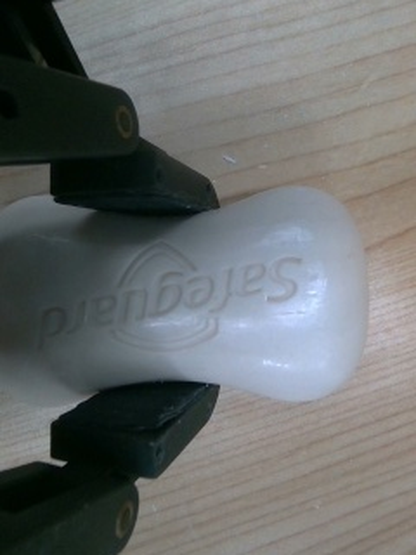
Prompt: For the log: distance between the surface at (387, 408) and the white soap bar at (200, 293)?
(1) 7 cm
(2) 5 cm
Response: (1)

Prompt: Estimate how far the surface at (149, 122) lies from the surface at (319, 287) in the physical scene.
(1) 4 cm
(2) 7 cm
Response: (2)

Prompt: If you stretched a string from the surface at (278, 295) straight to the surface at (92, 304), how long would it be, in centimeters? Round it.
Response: 4 cm

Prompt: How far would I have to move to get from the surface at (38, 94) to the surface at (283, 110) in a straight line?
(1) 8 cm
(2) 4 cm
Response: (1)

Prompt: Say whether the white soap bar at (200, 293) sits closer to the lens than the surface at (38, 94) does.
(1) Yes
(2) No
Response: (2)

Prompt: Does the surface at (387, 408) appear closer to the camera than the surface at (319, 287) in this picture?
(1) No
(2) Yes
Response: (1)

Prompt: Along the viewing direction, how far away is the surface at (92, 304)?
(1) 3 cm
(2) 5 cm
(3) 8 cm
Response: (3)

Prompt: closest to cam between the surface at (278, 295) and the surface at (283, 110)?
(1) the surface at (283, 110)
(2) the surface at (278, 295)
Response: (2)

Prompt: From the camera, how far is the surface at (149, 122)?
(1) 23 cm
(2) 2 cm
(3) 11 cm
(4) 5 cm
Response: (3)

